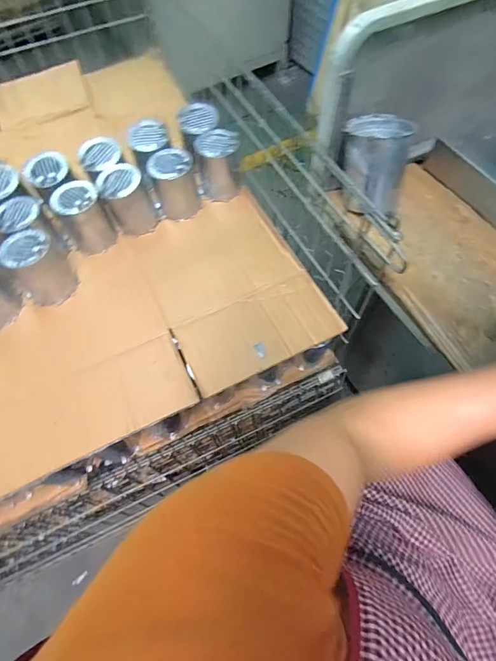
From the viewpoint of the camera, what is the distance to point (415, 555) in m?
0.448

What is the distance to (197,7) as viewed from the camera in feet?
5.818

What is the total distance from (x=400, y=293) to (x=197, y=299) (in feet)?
1.218

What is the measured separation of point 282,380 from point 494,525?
41.1cm

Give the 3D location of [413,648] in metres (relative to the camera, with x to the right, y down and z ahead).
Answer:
(0.099, 0.190, 0.217)

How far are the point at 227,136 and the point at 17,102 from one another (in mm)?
580

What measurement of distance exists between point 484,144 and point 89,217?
70.5cm

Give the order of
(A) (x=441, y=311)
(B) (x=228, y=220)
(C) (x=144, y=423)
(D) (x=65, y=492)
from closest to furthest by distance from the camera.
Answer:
(A) (x=441, y=311), (C) (x=144, y=423), (D) (x=65, y=492), (B) (x=228, y=220)

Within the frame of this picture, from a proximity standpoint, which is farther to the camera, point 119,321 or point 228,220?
point 228,220

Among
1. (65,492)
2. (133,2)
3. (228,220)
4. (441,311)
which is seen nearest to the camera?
(441,311)

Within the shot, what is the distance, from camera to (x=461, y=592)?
1.459 feet

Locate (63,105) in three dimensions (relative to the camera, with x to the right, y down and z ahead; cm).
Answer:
(-46.6, -56.8, 91.7)

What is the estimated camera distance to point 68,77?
0.916 m

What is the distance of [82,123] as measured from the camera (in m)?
0.912

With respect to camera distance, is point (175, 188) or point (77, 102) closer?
point (175, 188)

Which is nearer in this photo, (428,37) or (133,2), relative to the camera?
(428,37)

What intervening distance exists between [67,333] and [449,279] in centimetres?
64.4

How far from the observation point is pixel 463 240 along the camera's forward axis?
552 mm

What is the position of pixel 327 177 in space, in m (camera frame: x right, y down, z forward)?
(0.120, -0.233, 0.549)

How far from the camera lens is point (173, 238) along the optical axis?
778 mm

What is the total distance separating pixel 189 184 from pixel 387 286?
45.4 cm

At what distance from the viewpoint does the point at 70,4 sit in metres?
0.859

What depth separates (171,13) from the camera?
5.799ft
